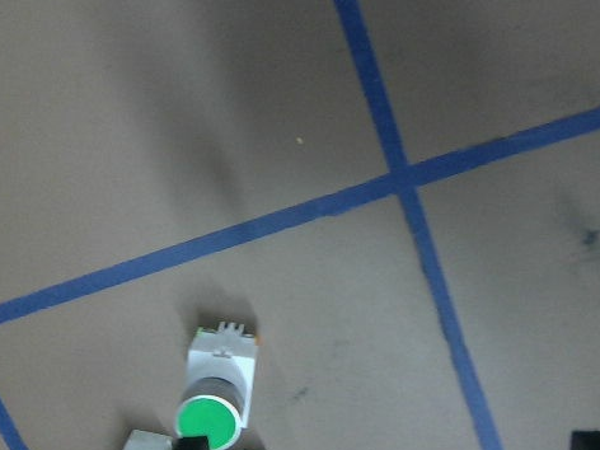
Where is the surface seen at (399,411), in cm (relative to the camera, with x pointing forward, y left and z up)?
(30.6, -5.2, -9.8)

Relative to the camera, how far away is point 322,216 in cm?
28.3

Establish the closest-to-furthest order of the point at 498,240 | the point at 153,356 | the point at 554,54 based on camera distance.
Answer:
the point at 554,54 → the point at 498,240 → the point at 153,356

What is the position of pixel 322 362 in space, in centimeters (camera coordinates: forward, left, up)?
(30.1, -1.1, -7.1)

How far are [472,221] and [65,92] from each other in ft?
0.650

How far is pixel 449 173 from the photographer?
0.275 m

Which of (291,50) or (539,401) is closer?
(291,50)

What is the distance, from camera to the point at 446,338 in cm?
29.4

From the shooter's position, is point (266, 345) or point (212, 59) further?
point (266, 345)

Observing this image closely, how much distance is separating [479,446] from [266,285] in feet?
0.476

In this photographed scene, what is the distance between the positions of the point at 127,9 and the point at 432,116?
14.4 centimetres

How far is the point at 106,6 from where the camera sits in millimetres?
265

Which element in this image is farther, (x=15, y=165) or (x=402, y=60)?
(x=15, y=165)

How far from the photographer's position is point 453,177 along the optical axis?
27.5cm

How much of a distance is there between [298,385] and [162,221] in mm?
108

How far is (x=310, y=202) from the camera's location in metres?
0.281

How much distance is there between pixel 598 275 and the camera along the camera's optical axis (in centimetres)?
28.3

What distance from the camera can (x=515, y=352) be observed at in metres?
0.295

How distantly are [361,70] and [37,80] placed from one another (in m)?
0.146

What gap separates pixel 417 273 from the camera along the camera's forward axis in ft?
0.943

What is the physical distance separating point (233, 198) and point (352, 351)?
0.098 meters

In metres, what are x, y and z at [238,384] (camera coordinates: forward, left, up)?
(0.274, 0.028, -0.074)

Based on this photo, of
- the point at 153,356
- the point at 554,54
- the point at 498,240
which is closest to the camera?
the point at 554,54
